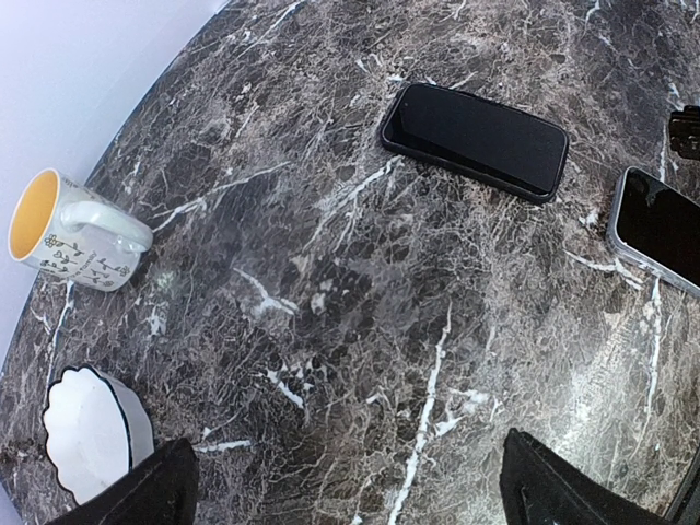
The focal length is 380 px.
<question>In the image, does the white bowl at <95, 420> appear up or down from the white mug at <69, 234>?
A. up
B. down</question>
<answer>B. down</answer>
<question>What's the sideways direction that gets the gripper in line with the white bowl at <95, 420>?
A. left
B. right</question>
<answer>A. left</answer>
<question>Would the white mug need to be moved right to sit directly in line with the unmoving gripper?
A. Yes
B. No</question>
<answer>A. Yes</answer>
<question>Can you tell me whether moving the gripper 7 cm forward would leave its fingertips short of the white bowl at <95, 420>?
A. Yes
B. No</question>
<answer>A. Yes</answer>
